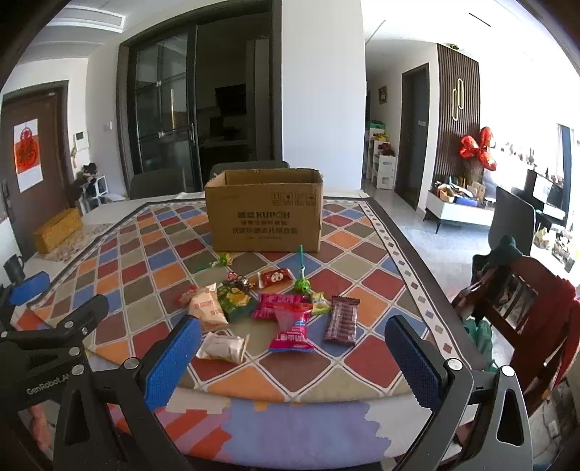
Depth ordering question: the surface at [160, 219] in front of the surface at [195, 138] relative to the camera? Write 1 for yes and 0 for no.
1
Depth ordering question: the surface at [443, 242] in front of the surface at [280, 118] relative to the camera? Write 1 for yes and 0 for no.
0
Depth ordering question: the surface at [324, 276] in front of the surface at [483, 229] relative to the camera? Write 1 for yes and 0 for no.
1
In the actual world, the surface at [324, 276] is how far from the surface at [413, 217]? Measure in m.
About 2.59 m apart.
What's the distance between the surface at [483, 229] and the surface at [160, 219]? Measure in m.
roughly 3.26 m
